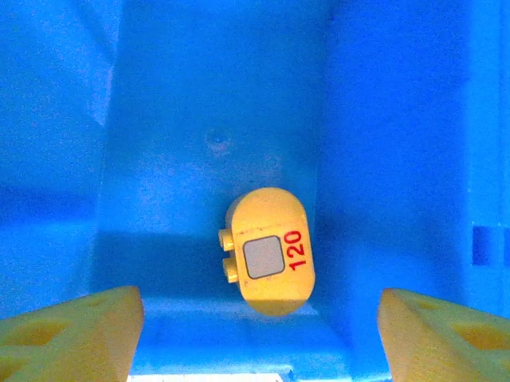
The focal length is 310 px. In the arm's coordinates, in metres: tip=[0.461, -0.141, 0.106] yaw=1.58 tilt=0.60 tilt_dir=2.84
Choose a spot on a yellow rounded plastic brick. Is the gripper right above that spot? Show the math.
Yellow rounded plastic brick: at (269, 251)
Spot straight below the gripper: (235, 273)
Gap right in the image ≈ 0.016 m
Gap up in the image ≈ 0.010 m
Image right, in the arm's axes = (cos(yaw), sin(yaw)) = (cos(1.58), sin(1.58)) = (-0.009, 1.000)
Image up, in the arm's axes = (-sin(yaw), cos(yaw)) = (-1.000, -0.009)
Move = gap right × image right + gap up × image up = 0.016 × (-0.009, 1.000) + 0.010 × (-1.000, -0.009) = (-0.010, 0.016) m
Target = tip + move = (0.461, -0.141) + (-0.010, 0.016) = (0.451, -0.125) m
Distance to move = √((-0.010)² + 0.016²) = 0.019 m
Lined up (within 0.02 m)? 0.019 < 0.02, so yes
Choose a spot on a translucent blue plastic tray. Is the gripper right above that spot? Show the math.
Translucent blue plastic tray: at (215, 119)
Spot straight below the gripper: (235, 273)
Gap right in the image ≈ -0.009 m
Gap up in the image ≈ 0.083 m
Image right, in the arm's axes = (cos(yaw), sin(yaw)) = (cos(1.58), sin(1.58)) = (-0.009, 1.000)
Image up, in the arm's axes = (-sin(yaw), cos(yaw)) = (-1.000, -0.009)
Move = gap right × image right + gap up × image up = -0.009 × (-0.009, 1.000) + 0.083 × (-1.000, -0.009) = (-0.083, -0.010) m
Target = tip + move = (0.461, -0.141) + (-0.083, -0.010) = (0.378, -0.151) m
Distance to move = √((-0.083)² + (-0.010)²) = 0.084 m
Lined up (within 0.02 m)? 0.084 ≥ 0.02, so no
